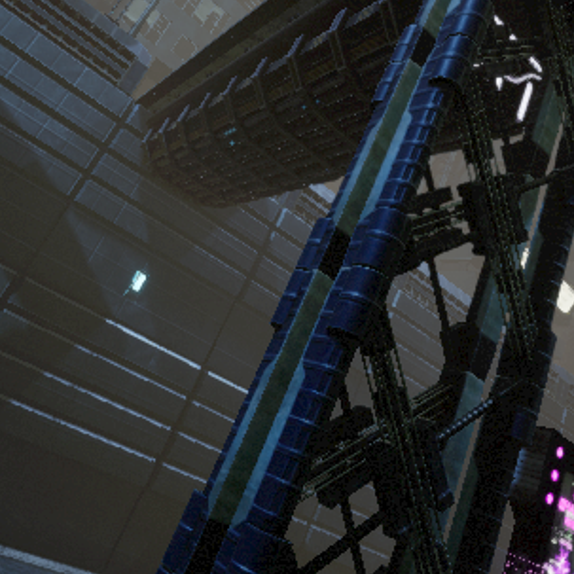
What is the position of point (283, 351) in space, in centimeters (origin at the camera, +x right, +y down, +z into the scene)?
(-1, 59, 614)

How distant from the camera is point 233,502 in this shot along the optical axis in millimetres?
5871

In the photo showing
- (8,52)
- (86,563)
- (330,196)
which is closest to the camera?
(8,52)

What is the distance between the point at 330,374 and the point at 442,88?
130 inches

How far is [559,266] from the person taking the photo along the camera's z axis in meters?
7.32

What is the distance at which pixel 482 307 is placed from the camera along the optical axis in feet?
25.9

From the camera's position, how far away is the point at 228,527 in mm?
5840

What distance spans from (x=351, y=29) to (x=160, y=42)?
27.1m

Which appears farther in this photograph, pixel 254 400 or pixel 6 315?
pixel 6 315

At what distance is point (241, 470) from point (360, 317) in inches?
70.6

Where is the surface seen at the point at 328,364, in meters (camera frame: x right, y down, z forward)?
(0.39, 0.65, 5.51)

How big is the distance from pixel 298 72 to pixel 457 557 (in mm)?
8064

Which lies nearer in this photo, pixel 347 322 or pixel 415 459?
pixel 347 322

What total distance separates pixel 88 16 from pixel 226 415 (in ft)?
43.0

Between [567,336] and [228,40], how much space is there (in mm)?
56847

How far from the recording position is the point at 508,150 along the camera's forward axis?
8.51 meters

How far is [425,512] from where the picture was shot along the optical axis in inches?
237

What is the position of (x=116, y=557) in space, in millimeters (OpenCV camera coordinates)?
(-4592, 7280, 18410)

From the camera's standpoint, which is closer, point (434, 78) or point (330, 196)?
point (434, 78)

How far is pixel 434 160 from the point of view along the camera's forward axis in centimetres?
5376

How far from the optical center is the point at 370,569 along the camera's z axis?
2291cm

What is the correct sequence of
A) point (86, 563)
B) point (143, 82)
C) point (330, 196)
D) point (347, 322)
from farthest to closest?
point (143, 82) → point (330, 196) → point (86, 563) → point (347, 322)

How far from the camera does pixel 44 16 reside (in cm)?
1711
